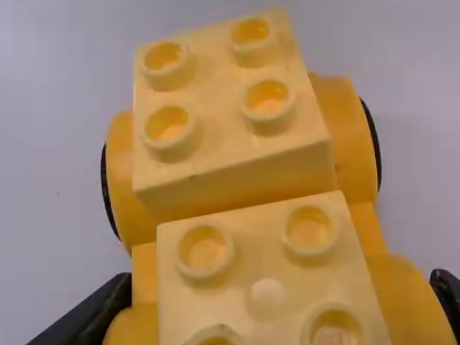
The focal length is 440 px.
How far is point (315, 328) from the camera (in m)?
0.061
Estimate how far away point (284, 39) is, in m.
0.085
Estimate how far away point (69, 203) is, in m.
0.120
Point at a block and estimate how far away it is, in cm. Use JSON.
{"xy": [270, 310], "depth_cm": 6.3}
